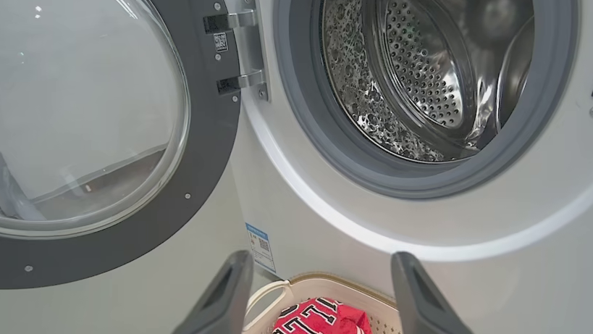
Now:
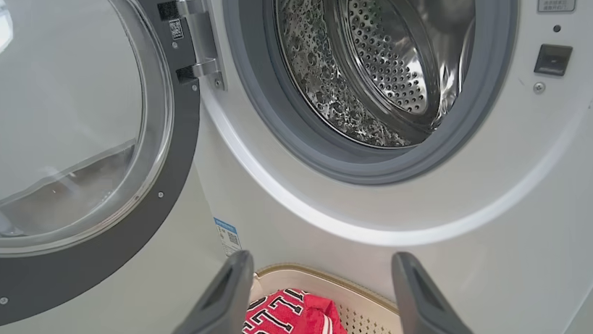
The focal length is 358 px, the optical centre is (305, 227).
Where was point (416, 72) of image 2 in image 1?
[452, 86]
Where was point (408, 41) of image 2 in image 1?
[446, 55]
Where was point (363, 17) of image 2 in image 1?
[400, 30]
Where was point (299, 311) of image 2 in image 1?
[332, 321]
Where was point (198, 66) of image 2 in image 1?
[243, 77]
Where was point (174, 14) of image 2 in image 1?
[221, 27]
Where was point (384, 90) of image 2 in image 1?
[418, 103]
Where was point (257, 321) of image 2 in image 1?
[289, 328]
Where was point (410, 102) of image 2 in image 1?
[445, 116]
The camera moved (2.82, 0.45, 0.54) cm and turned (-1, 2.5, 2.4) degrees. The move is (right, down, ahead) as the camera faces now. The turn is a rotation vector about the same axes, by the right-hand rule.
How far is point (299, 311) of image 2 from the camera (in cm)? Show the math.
Match in image 1: (332, 321)
Lens distortion: small
Corrected for the turn = (332, 321) rotated by (1, -2.5, -2.4) degrees = (320, 313)
Disparity in x = 320 - 299 = 21 px
Pixels from centre = 320 - 305 = 15 px
Depth = (focal length * move right - pixels from centre * move ahead) / disparity = (358 * 2.82 - 15 * 0.54) / 21 = (1009.56 - 8.1) / 21 = 1001.46 / 21 = 47.7 cm
